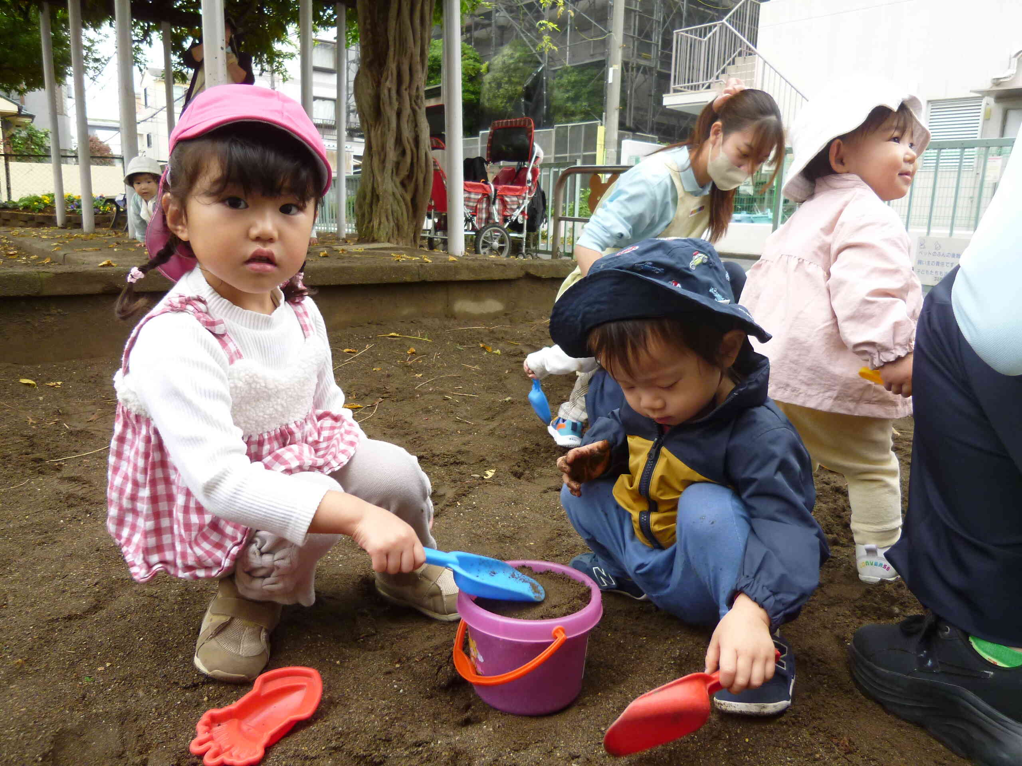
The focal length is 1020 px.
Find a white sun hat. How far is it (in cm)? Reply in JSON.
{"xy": [842, 121], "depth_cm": 148.1}
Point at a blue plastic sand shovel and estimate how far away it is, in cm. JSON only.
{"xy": [488, 576], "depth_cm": 112.6}
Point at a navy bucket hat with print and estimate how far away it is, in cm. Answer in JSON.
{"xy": [648, 290], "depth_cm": 110.2}
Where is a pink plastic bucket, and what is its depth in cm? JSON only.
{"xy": [525, 651], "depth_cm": 107.8}
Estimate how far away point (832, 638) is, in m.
1.270
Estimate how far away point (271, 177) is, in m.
1.139
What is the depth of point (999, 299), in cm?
91.7
